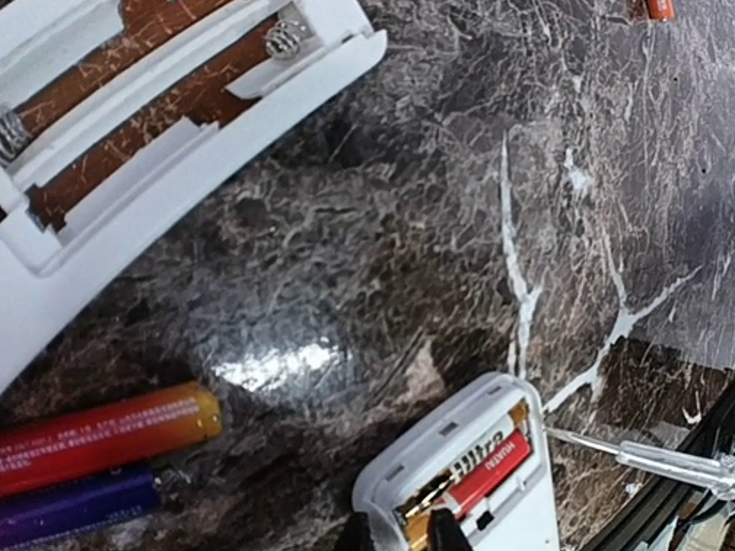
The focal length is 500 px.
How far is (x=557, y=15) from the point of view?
12.8 centimetres

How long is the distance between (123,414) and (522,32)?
0.13 meters

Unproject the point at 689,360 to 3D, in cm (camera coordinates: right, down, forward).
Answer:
(18.0, 4.9, 23.8)

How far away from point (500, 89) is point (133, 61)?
0.09 meters

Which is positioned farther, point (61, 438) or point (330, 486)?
point (330, 486)

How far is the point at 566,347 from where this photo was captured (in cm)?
15.3

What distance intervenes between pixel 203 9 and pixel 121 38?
0.53 inches

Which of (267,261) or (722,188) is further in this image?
(722,188)

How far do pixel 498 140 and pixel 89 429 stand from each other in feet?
0.36

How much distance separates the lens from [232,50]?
0.07m

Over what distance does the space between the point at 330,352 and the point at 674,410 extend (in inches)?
9.19

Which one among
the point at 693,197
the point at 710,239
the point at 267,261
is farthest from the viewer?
the point at 710,239

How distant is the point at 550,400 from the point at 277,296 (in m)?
0.10

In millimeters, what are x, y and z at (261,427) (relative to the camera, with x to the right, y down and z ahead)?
(-21, 30, 94)

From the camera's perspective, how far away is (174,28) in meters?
0.06

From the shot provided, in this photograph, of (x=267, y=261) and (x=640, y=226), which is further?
(x=640, y=226)

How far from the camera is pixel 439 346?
0.12 meters

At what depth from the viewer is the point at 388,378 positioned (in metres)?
0.11

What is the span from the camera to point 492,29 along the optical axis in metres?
0.11

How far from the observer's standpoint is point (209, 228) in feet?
0.27

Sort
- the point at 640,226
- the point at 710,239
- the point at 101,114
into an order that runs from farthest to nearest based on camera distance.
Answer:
1. the point at 710,239
2. the point at 640,226
3. the point at 101,114

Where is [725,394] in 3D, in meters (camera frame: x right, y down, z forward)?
(0.285, 0.097, 0.322)

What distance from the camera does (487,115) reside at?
0.380 feet
